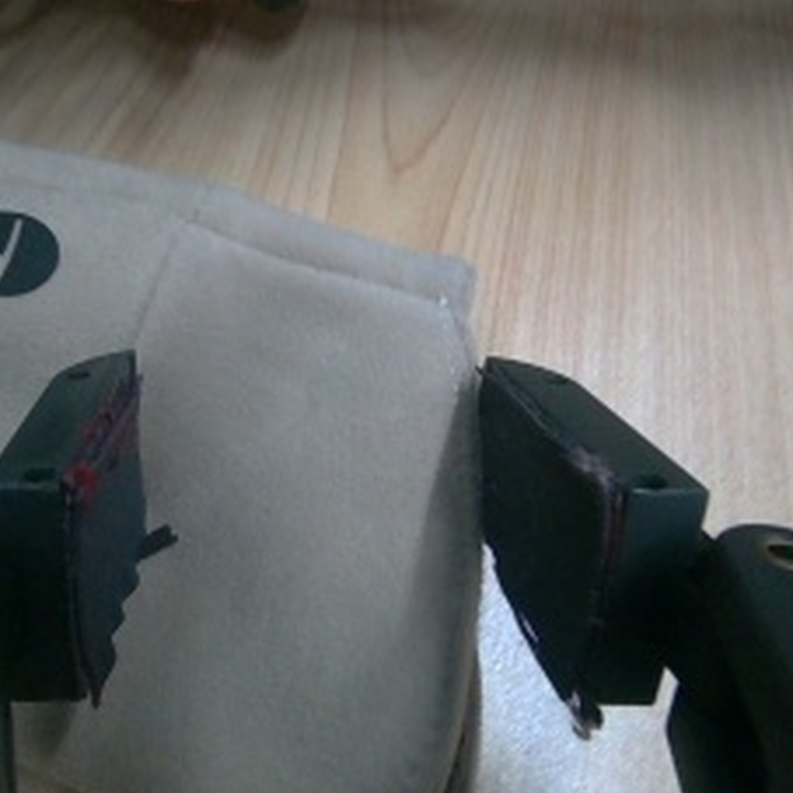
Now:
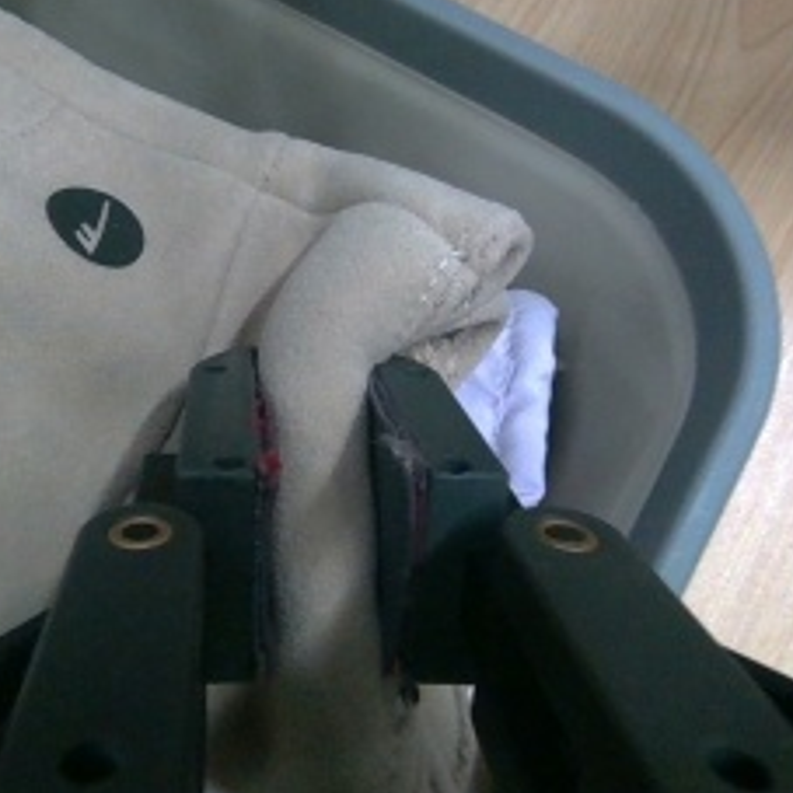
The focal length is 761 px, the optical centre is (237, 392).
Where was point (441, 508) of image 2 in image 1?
on the gripper
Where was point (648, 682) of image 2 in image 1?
on the gripper
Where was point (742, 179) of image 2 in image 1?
out of view
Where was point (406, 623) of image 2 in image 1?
on the gripper
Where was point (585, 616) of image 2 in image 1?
on the gripper
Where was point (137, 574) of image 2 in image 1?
on the gripper
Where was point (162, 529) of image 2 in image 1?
on the gripper
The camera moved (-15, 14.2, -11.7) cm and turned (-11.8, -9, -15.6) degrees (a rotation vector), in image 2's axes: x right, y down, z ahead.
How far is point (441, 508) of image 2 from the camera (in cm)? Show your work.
Match in image 1: it moves with the camera, so can't triangulate
Depth ≈ 7.5 cm
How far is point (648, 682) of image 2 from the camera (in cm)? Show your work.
Match in image 1: it moves with the camera, so can't triangulate
Depth ≈ 5.2 cm
